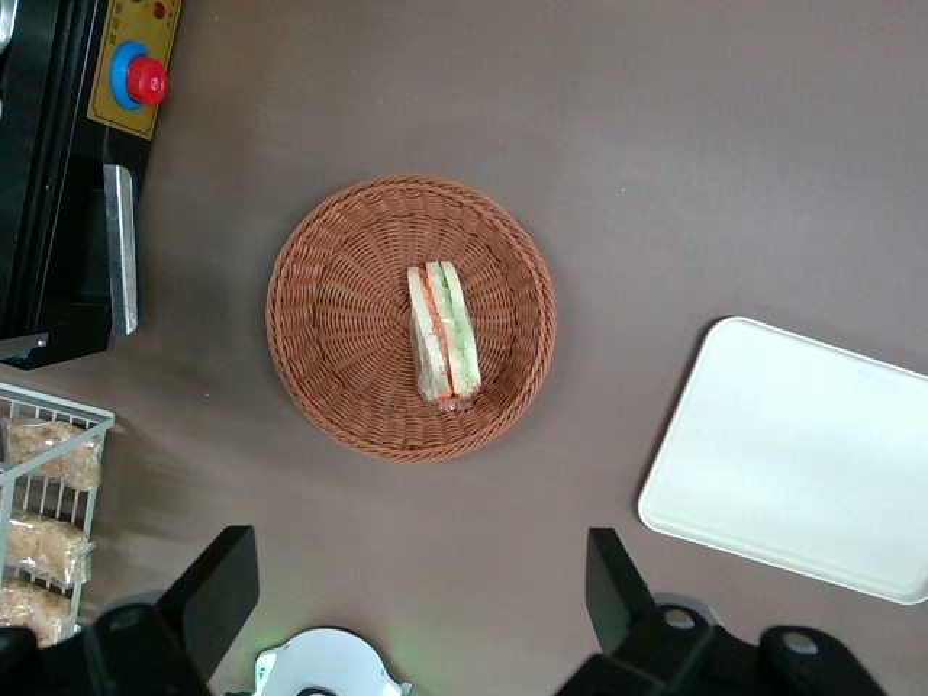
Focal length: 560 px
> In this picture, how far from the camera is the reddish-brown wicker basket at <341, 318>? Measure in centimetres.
61.2 centimetres
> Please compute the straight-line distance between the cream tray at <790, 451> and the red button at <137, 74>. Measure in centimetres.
76.6 centimetres
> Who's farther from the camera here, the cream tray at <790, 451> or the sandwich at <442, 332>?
The cream tray
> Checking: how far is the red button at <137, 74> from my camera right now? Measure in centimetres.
49.2 centimetres
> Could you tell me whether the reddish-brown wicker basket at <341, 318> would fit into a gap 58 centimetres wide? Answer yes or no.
Yes
